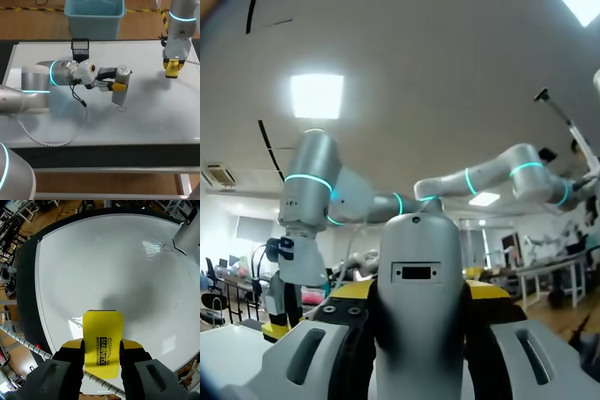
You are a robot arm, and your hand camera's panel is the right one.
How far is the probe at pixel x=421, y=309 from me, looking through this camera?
Its depth is about 0.07 m.
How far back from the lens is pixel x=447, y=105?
1.79 m.
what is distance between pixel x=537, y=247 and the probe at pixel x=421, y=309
It's about 4.18 m.
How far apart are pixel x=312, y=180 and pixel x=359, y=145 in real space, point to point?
~2.27 m
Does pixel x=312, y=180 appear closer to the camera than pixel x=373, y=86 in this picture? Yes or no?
Yes.
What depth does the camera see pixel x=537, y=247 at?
About 2.87 m.
